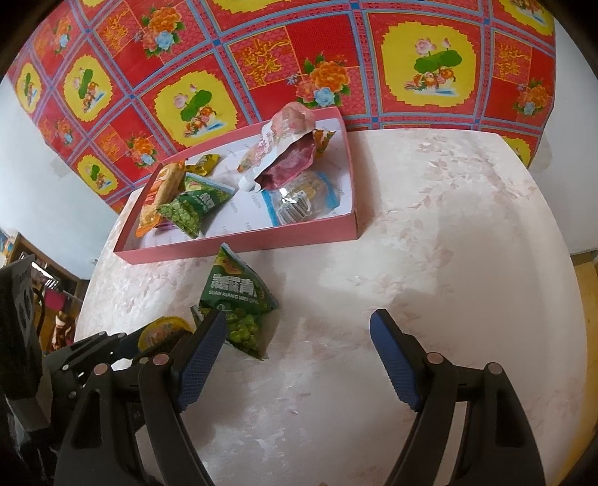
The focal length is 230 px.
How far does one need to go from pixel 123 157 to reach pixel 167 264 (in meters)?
0.252

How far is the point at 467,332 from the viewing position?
4.42 inches

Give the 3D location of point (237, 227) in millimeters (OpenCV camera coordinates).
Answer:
(-59, -22, 212)

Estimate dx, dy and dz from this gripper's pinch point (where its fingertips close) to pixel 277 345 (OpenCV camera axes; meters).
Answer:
(-0.016, 0.028, 0.017)

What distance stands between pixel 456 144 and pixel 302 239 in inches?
8.15

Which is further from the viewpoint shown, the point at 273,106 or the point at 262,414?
the point at 273,106

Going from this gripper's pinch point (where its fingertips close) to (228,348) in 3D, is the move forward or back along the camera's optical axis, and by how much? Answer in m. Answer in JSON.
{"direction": "forward", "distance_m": 0.025}

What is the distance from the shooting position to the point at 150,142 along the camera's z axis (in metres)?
0.273

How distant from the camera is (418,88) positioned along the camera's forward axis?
18.7 centimetres

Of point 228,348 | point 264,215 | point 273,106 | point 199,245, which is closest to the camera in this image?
point 228,348

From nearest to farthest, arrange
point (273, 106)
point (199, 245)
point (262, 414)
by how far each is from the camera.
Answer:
1. point (262, 414)
2. point (199, 245)
3. point (273, 106)

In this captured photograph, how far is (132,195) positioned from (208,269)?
311 mm

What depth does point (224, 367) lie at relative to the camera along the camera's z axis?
0.483 feet

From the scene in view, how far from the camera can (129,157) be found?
11.48 inches

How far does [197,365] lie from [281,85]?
270 mm

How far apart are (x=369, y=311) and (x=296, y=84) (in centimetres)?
24.2

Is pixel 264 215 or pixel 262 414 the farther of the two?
pixel 264 215

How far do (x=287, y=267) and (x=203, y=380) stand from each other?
0.111 meters

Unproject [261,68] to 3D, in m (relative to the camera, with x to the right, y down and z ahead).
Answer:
(-0.042, -0.201, 0.192)

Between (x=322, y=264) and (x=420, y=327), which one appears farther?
(x=322, y=264)

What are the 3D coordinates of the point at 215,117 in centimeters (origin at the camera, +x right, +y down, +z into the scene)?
(-10.9, -17.4, 24.8)

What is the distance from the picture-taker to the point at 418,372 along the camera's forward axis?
6.4 centimetres

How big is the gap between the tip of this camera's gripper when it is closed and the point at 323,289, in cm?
3.5

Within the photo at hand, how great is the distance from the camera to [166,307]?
189 mm

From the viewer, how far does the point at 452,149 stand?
0.191m

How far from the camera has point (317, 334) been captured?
0.144 meters

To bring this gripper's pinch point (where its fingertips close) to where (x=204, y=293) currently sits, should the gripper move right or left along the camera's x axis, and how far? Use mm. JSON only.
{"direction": "left", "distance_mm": 62}
